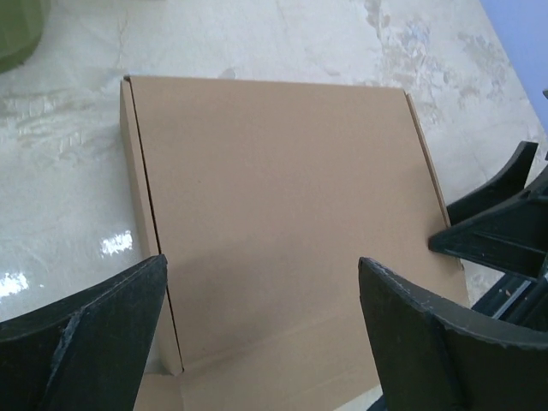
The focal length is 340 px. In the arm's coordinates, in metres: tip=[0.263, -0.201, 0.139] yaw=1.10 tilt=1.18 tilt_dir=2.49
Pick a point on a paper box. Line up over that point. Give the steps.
Paper box: pixel (267, 184)
Going straight down, the gripper lands at: (220, 277)
Offset right in the picture ≈ 0.029 m
Offset up in the picture ≈ 0.065 m
Picture right, in the arm's axes = (cos(yaw), sin(yaw)) = (cos(1.10), sin(1.10)) = (0.454, 0.891)
Picture up, in the arm's axes = (-sin(yaw), cos(yaw)) = (-0.891, 0.454)
Move = offset right * picture right + offset up * picture up = 0.029 * (0.454, 0.891) + 0.065 * (-0.891, 0.454) = (-0.045, 0.055) m
Target = tip + move = (0.263, -0.201) + (-0.045, 0.055) = (0.218, -0.146) m
Distance to move = sqrt((-0.045)^2 + 0.055^2) = 0.071 m
Lined up to begin with (within 0.02 m)? 0.071 >= 0.02, so no
